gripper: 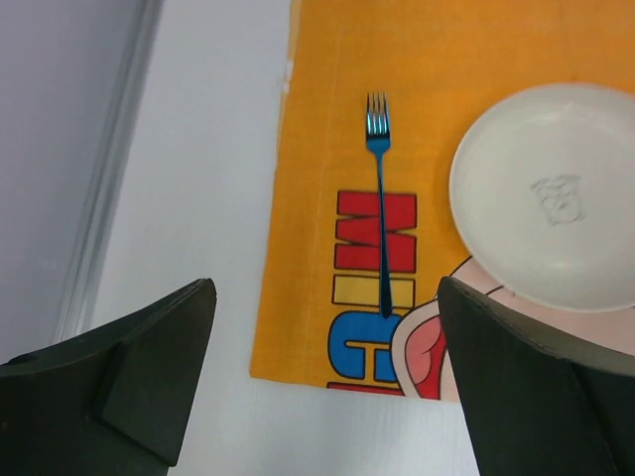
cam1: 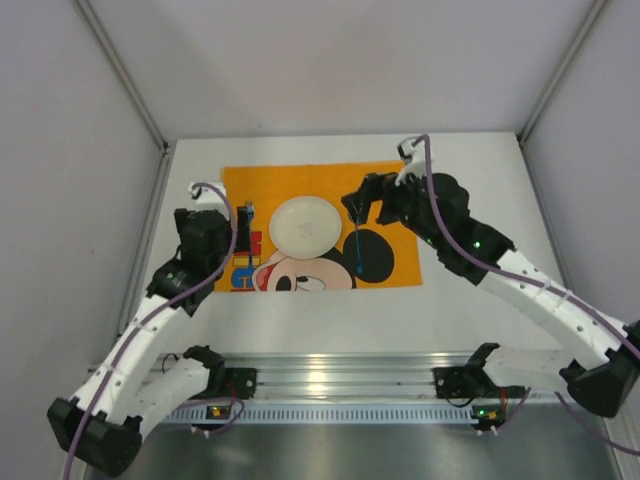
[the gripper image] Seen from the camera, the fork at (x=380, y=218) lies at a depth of thirty-six centimetres.
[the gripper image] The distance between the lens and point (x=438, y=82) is thirty-nine centimetres.
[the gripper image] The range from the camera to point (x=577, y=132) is thirty-five centimetres.
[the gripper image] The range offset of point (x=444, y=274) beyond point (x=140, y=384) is twenty-five centimetres.
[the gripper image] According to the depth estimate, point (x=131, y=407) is nine centimetres from the camera.
